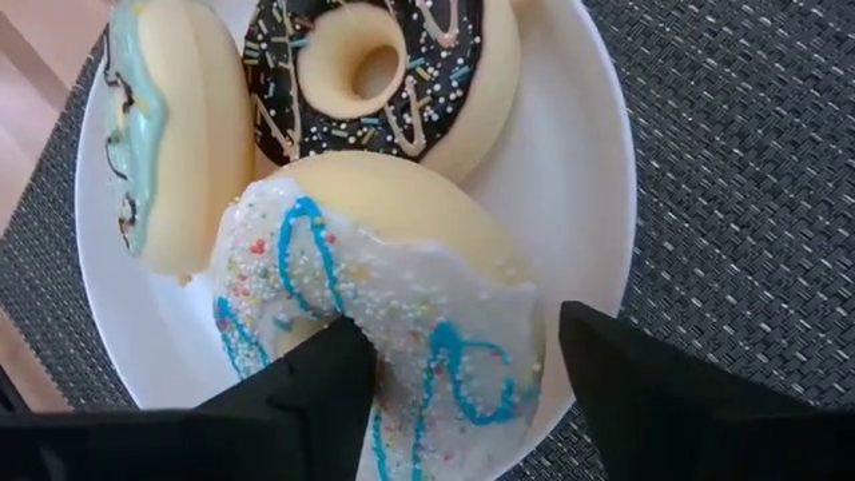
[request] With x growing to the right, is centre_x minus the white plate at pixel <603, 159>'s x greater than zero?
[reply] no
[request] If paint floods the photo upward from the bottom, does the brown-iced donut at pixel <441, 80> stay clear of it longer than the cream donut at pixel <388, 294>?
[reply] yes
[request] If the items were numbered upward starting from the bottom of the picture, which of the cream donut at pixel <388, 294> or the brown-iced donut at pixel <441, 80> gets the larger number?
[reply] the brown-iced donut
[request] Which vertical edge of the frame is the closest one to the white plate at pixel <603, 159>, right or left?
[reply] right
